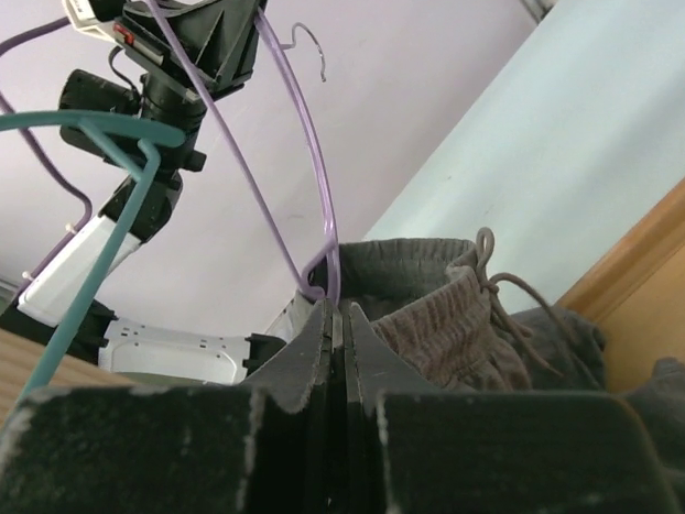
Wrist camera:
d_depth(the point at column 410, row 45, the point at column 296, row 373) = 0.71 m.
farther one between the point at column 667, row 225 and the point at column 167, row 226 = The point at column 167, row 226.
real distance the point at column 659, row 86 to the point at column 167, row 226 = 0.80 m.
